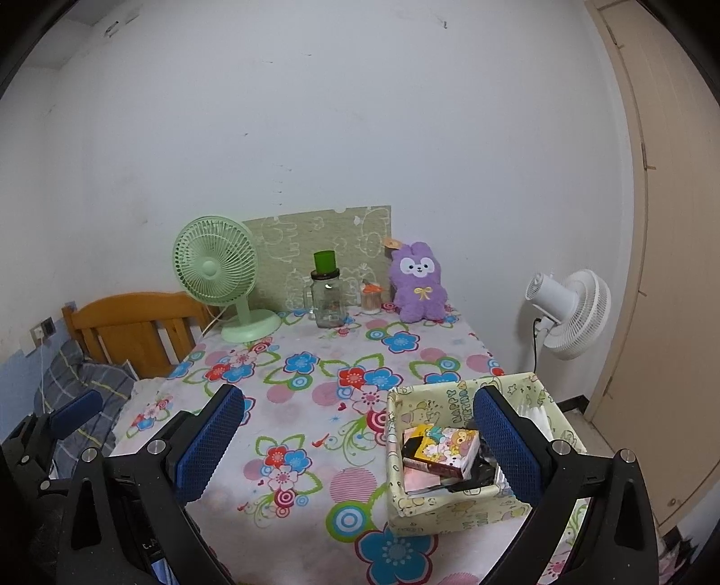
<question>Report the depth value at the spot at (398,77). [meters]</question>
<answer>0.57 meters</answer>
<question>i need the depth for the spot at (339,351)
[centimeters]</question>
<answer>59 centimeters</answer>
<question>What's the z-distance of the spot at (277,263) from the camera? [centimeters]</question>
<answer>78 centimeters</answer>
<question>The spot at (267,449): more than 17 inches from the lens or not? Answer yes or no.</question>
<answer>no</answer>
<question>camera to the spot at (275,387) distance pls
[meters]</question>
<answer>0.49 meters</answer>
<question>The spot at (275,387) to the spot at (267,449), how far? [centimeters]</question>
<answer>15 centimeters</answer>
